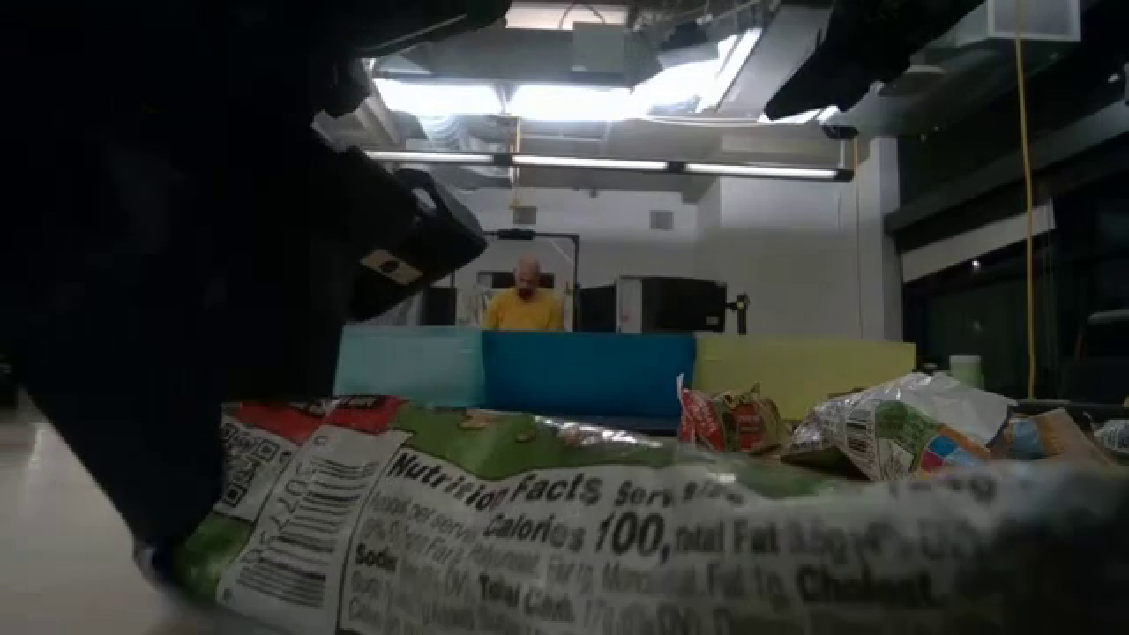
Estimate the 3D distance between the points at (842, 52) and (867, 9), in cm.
3.0
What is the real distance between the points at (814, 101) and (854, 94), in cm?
4.1
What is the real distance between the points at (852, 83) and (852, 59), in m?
0.020
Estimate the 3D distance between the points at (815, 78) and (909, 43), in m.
0.059
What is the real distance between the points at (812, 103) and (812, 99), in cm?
0.6
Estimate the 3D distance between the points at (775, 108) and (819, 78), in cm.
3.4
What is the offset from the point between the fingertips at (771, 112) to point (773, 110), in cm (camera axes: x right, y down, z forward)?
-0.1, 0.1, -0.7
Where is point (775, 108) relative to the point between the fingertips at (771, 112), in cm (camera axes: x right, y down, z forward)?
0.0, 0.0, -0.8
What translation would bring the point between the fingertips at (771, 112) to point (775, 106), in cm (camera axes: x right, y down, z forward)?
0.0, -0.1, -0.8
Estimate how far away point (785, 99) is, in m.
0.423
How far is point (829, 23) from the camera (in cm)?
40.5
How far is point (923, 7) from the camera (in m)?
0.333
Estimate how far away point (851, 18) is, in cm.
38.6
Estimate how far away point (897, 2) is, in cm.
35.9
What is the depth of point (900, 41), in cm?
38.3
